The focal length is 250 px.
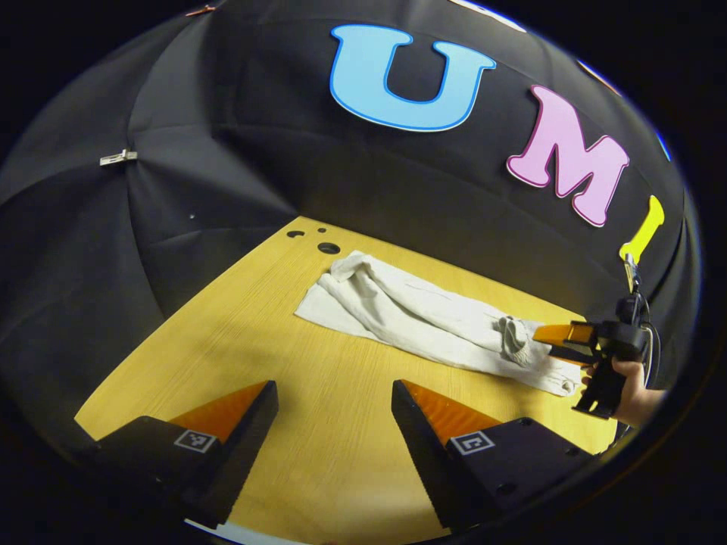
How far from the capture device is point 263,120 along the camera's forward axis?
0.423 m

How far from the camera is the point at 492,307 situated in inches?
20.70

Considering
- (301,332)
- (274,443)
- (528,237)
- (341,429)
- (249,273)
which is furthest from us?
(528,237)

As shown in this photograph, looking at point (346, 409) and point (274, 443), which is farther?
point (346, 409)

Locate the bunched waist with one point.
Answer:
(513, 337)

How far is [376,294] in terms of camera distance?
41.5cm

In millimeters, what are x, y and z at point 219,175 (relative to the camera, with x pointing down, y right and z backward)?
(-291, -365, -502)

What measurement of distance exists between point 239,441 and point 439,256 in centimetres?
65.6

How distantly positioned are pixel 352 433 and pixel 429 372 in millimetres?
166

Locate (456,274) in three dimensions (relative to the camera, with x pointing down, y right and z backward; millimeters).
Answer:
(5, 254, -628)

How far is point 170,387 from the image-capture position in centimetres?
19.5

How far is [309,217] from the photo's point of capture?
2.157ft

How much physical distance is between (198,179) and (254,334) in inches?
19.22

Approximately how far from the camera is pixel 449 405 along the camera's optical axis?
4.27 inches

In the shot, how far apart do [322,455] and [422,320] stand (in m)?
0.303

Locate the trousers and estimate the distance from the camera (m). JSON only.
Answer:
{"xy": [413, 318], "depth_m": 0.420}

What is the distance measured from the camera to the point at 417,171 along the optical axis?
0.477 meters

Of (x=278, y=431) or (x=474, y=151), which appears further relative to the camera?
(x=474, y=151)

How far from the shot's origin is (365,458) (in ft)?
0.666
